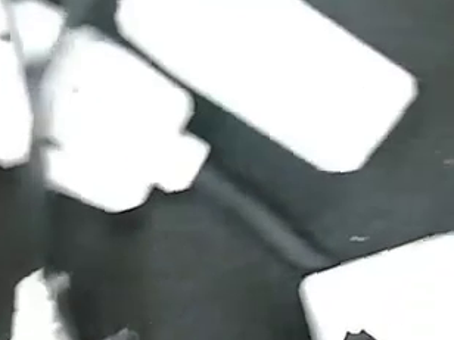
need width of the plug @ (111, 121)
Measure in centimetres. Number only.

3.3

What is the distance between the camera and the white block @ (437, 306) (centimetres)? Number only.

14.1

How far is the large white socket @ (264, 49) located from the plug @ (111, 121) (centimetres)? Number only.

3.3

